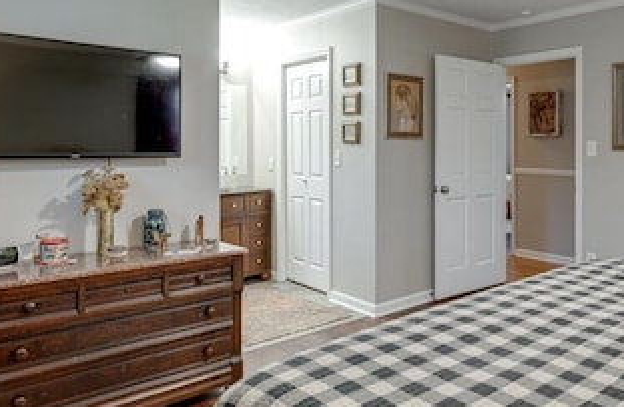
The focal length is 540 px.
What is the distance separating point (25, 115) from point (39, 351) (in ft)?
3.38

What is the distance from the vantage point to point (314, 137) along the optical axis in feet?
15.4

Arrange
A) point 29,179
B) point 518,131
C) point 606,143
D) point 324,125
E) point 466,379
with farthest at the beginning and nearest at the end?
point 518,131 > point 324,125 > point 606,143 > point 29,179 > point 466,379

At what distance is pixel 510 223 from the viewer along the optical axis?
605cm

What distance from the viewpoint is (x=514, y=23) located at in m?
4.35

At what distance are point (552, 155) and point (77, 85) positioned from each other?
441 cm

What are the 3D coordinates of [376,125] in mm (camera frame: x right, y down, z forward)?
(488, -575, 3929)

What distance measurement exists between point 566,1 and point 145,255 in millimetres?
3270

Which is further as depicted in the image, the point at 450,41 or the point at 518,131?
the point at 518,131

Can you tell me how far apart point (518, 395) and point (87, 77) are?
8.20 ft

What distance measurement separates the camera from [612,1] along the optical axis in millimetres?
3526

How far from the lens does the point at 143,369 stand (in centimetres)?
278

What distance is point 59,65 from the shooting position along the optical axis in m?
2.82

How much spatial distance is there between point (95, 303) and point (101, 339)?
162 millimetres

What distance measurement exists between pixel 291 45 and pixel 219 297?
2705 mm

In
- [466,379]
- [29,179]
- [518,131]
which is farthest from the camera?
[518,131]

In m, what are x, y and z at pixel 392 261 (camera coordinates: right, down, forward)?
(0.63, 0.43, 4.10)

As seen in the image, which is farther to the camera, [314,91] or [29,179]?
[314,91]

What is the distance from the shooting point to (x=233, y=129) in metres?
5.50

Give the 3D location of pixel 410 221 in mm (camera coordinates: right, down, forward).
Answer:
(783, 136, 4174)

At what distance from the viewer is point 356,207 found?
13.7 ft

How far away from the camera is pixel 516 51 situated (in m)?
4.38

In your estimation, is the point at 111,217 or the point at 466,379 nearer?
the point at 466,379
